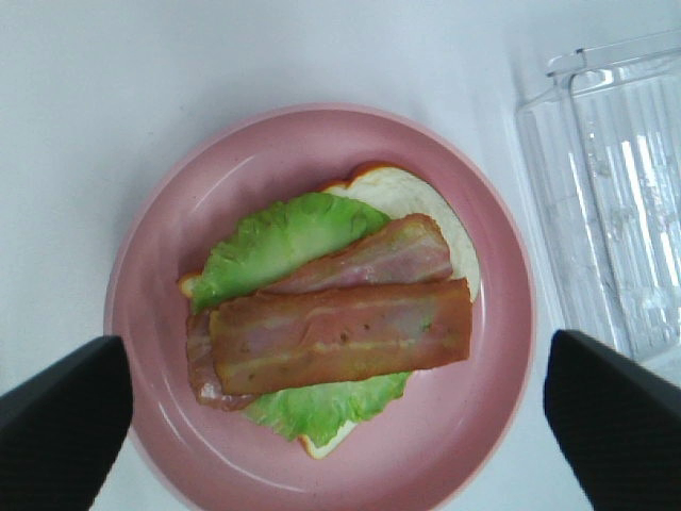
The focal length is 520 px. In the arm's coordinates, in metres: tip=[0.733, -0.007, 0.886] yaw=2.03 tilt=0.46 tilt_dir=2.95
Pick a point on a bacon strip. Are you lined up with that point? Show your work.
Bacon strip: pixel (275, 341)
Spot straight below the gripper: (257, 300)
Gap right in the picture ≈ 0.009 m
Gap up in the picture ≈ -0.018 m
Picture right, in the arm's axes = (cos(yaw), sin(yaw)) = (cos(2.03), sin(2.03)) = (-0.443, 0.896)
Picture up, in the arm's axes = (-sin(yaw), cos(yaw)) = (-0.896, -0.443)
Move = gap right * picture right + gap up * picture up = 0.009 * (-0.443, 0.896) + (-0.018) * (-0.896, -0.443) = (0.012, 0.016) m
Target = tip + move = (0.733, -0.007) + (0.012, 0.016) = (0.745, 0.009) m
Distance to move = sqrt(0.012^2 + 0.016^2) = 0.02000 m
Lined up (within 0.02 m)? 0.02000 >= 0.02, so no
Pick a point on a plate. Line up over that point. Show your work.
Plate: pixel (405, 460)
Spot straight below the gripper: (257, 300)
Gap right in the picture ≈ 0.083 m
Gap up in the picture ≈ -0.088 m
Picture right, in the arm's axes = (cos(yaw), sin(yaw)) = (cos(2.03), sin(2.03)) = (-0.443, 0.896)
Picture up, in the arm's axes = (-sin(yaw), cos(yaw)) = (-0.896, -0.443)
Move = gap right * picture right + gap up * picture up = 0.083 * (-0.443, 0.896) + (-0.088) * (-0.896, -0.443) = (0.042, 0.113) m
Target = tip + move = (0.733, -0.007) + (0.042, 0.113) = (0.775, 0.106) m
Distance to move = sqrt(0.042^2 + 0.113^2) = 0.121 m
Lined up before moving (within 0.02 m)? 0.121 >= 0.02, so no
